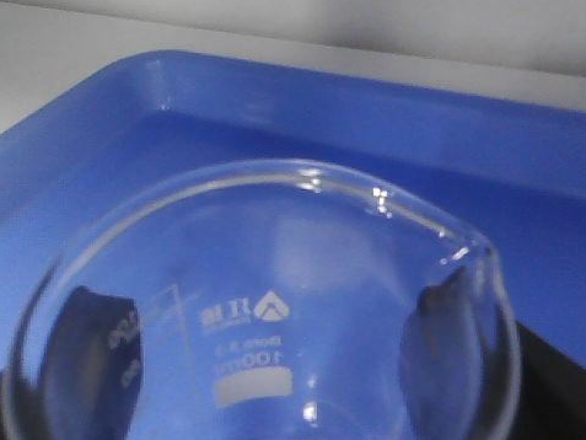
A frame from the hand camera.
Depth reading at pixel [106, 127]? A rough figure will do. Answer in a sentence. Answer: Pixel [106, 127] sits 339mm from the camera.
How much farther off is pixel [16, 245] than pixel [349, 349]? A rough figure will do. Answer in a sentence. Answer: The depth gap between pixel [349, 349] and the farther pixel [16, 245] is 171mm.
Give me the range from the camera to pixel [317, 191]. A rough figure will do. Answer in a sentence. Answer: Pixel [317, 191] sits 107mm from the camera.
Which is further into the scene, pixel [372, 91] or pixel [329, 183]? Answer in a sentence. Answer: Comparing how far pixel [372, 91] and pixel [329, 183] are from the camera, the farther is pixel [372, 91].
For this image, determine the depth of pixel [113, 202]. A rough figure will do. Answer in a sentence. Answer: From the look of it, pixel [113, 202] is 291mm from the camera.
